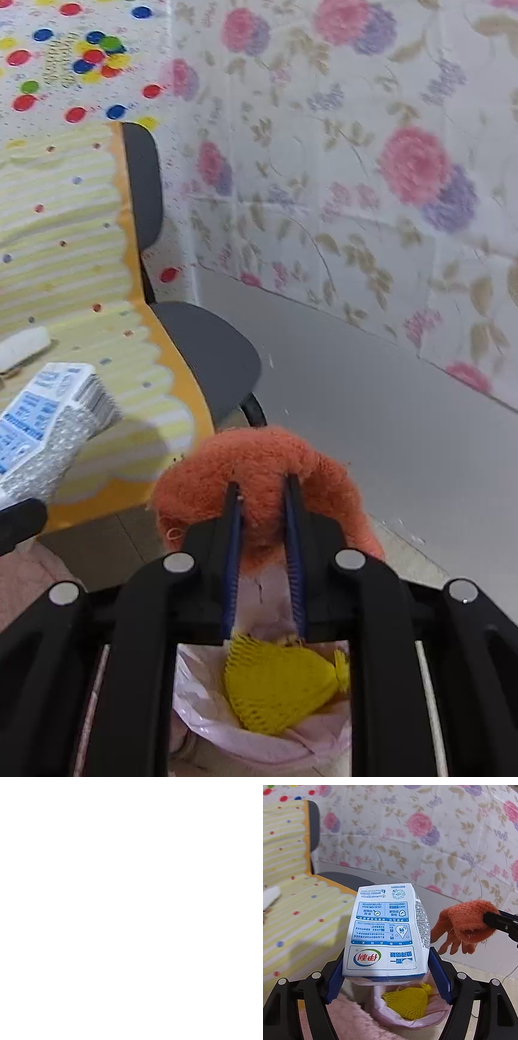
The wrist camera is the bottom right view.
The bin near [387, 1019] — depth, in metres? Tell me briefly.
Looking through the camera, the bin near [387, 1019] is about 0.250 metres away.
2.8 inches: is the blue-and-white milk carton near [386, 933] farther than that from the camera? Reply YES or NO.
YES
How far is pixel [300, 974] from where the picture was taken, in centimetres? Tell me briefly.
Pixel [300, 974] appears at a camera distance of 14.2 centimetres.
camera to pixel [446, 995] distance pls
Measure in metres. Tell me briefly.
In this image, the depth of pixel [446, 995] is roughly 0.063 metres.
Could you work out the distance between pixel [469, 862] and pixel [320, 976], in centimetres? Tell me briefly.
The Euclidean distance from pixel [469, 862] to pixel [320, 976] measures 58.1 centimetres.
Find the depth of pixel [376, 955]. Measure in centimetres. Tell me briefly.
Along the camera's viewing axis, pixel [376, 955] is 9.4 centimetres out.
